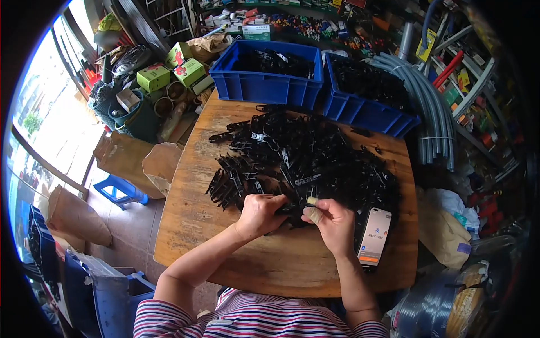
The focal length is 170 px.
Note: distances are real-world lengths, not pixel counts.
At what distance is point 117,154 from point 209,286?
99.3 centimetres

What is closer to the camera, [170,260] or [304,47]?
[170,260]

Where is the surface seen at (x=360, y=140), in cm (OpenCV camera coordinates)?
(28.1, -11.2, 49.0)

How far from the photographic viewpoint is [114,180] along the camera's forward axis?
833 millimetres

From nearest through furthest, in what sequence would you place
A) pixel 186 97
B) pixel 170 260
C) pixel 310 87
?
pixel 170 260, pixel 310 87, pixel 186 97

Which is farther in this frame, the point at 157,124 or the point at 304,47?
the point at 157,124

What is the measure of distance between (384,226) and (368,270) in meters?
0.116

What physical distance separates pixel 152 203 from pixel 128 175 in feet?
1.629

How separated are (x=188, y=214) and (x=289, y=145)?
30.9 centimetres

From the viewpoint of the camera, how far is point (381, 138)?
1.651 ft

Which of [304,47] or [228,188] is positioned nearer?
[228,188]

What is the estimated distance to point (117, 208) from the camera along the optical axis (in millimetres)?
1056

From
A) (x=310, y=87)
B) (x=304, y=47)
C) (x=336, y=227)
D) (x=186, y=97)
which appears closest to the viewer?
(x=336, y=227)

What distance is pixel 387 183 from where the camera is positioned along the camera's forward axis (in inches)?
15.73

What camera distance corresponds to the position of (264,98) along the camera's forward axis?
516 mm

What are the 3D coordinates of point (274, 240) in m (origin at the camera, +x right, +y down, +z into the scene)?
(0.006, 0.147, 0.371)

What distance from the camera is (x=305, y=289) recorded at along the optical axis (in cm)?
32.4

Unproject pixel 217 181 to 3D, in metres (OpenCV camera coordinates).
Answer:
(-0.136, 0.014, 0.414)

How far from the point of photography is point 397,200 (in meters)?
0.401

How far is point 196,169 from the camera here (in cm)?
43.5

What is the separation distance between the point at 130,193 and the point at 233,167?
1.087 metres

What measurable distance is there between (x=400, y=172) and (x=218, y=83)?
0.654 meters

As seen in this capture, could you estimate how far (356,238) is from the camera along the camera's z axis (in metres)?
0.354
